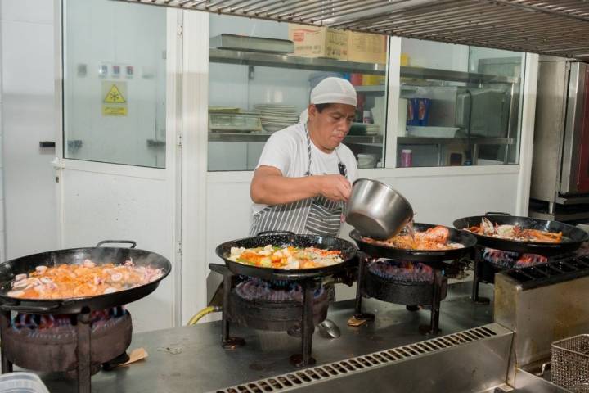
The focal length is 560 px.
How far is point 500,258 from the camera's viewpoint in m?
2.18

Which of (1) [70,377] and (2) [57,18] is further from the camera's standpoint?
(2) [57,18]

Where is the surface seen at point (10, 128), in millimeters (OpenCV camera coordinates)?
(-2141, -508, 4242)

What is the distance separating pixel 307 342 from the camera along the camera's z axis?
1566mm

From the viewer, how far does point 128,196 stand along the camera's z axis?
3.37 metres

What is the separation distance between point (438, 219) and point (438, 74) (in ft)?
3.48

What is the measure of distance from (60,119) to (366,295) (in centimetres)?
269

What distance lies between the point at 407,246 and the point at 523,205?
282 centimetres

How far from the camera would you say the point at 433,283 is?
1.83 metres

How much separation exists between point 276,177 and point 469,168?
2.39 m

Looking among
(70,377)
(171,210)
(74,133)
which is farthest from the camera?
(74,133)

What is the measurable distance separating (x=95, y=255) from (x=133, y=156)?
175 cm

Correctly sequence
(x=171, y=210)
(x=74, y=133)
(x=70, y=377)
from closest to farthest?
(x=70, y=377)
(x=171, y=210)
(x=74, y=133)

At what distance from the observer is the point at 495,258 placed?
2184 millimetres

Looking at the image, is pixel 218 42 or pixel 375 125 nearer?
pixel 218 42

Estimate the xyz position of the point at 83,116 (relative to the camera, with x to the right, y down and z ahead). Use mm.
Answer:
(-1377, -521, 3682)

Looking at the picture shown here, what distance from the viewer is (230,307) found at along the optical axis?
1.66m

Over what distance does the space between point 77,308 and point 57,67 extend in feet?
9.47

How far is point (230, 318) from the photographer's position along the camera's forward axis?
1666 mm

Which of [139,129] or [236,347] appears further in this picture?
[139,129]

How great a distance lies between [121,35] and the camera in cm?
345

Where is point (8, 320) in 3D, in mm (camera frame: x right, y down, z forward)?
(-695, 301, 1369)

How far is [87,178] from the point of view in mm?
3584
